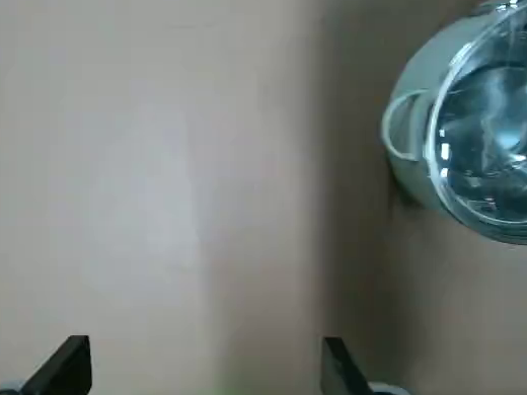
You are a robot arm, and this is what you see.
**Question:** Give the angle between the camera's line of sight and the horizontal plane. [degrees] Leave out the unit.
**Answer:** 76

